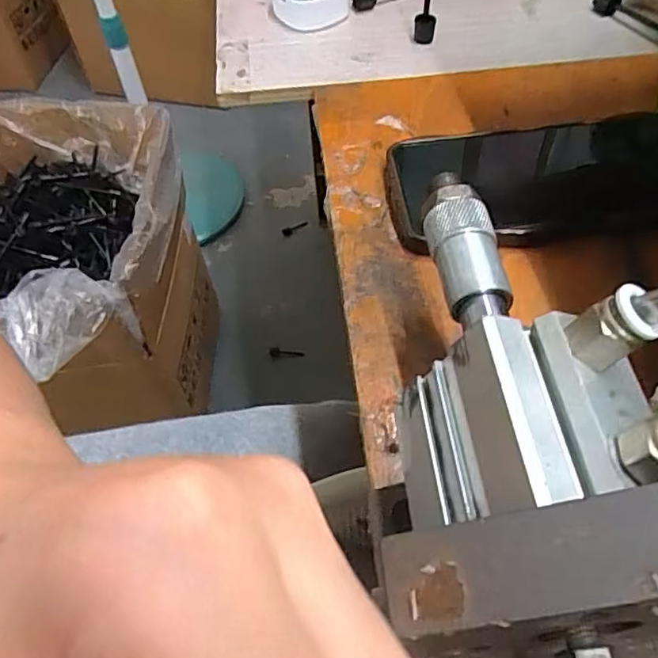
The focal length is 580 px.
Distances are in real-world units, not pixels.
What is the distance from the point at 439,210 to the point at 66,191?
768 mm

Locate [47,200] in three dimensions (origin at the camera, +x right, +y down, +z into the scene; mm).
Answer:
(-403, -184, 835)

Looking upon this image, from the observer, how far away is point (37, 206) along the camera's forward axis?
833mm

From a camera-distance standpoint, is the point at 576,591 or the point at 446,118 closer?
the point at 576,591

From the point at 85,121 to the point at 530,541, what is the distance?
874mm

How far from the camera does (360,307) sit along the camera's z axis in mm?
275

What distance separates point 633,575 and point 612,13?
0.447 m

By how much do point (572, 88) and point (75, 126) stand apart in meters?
0.716

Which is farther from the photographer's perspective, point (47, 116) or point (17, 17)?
point (17, 17)

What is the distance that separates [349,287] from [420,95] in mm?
165

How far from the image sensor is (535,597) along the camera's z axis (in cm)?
11.3

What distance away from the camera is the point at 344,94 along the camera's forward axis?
1.219 feet

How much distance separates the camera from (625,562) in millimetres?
110

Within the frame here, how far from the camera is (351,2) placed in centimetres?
43.0

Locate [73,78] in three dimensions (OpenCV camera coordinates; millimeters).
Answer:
(-704, -691, 1588)

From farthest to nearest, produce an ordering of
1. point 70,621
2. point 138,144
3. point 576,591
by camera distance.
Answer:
point 138,144 → point 576,591 → point 70,621

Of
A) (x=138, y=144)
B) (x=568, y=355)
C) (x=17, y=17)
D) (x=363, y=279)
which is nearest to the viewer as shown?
(x=568, y=355)

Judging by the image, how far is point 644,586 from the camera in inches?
4.23

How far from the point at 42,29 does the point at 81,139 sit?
88.3 cm

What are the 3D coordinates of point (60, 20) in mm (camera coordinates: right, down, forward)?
(-660, -759, 1411)

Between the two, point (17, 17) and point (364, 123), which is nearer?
point (364, 123)

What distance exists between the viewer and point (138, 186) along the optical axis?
2.812ft

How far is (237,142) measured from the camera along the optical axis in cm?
156.9
